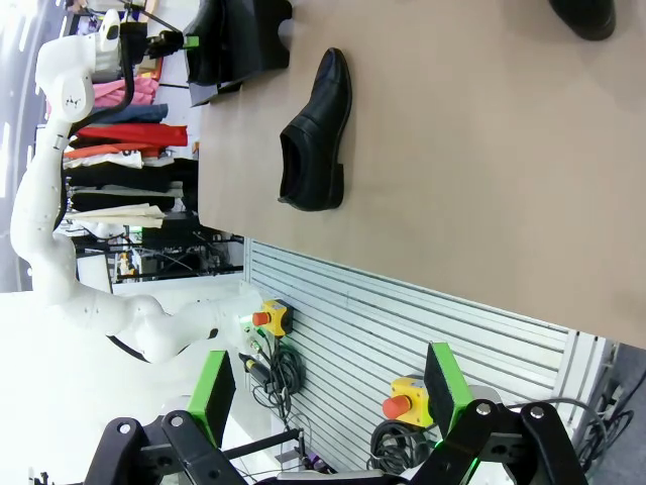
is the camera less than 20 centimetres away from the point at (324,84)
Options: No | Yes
No
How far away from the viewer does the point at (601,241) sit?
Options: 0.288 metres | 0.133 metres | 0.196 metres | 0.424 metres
0.288 metres
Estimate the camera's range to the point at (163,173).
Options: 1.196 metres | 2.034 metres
2.034 metres
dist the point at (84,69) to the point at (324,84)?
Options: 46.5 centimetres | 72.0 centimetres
46.5 centimetres
